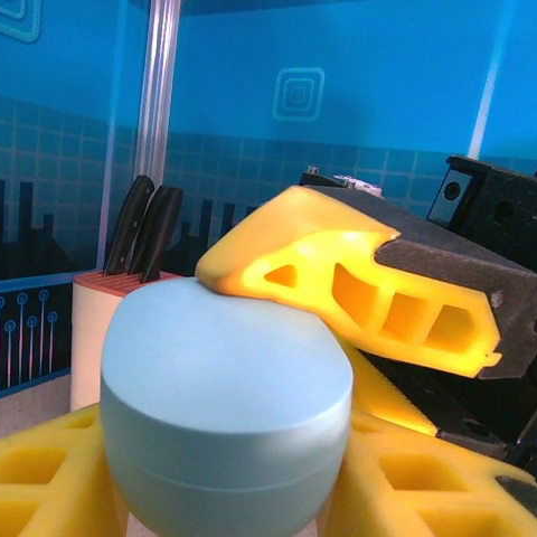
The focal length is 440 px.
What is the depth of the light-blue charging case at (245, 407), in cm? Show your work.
Actual size ≈ 3.4 cm
Endpoints: (101, 407), (349, 407)
Size in the image = 349 - 101 = 248 px
Distance from the camera = focal length × actual size / size in the image = 440 × 3.4 / 248 = 6.0 cm
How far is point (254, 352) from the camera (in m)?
0.066
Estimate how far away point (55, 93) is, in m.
0.617
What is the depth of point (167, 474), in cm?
5.3
